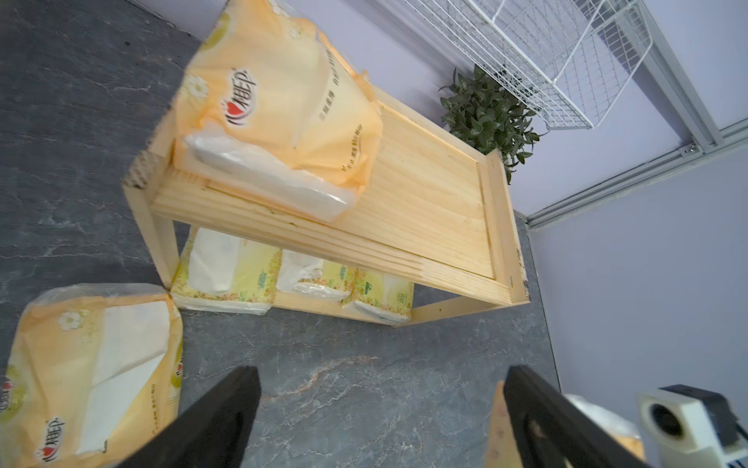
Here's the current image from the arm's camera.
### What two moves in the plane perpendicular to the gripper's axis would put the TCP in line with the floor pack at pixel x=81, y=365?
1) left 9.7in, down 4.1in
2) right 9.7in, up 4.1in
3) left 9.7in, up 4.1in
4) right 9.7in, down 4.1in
1

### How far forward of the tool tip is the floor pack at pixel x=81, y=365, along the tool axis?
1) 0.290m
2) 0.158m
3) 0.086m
3

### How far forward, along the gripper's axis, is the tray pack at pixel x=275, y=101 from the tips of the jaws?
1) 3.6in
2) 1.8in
1

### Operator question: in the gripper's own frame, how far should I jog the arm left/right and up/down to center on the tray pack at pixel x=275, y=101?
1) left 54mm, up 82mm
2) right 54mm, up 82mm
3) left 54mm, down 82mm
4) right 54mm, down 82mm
1

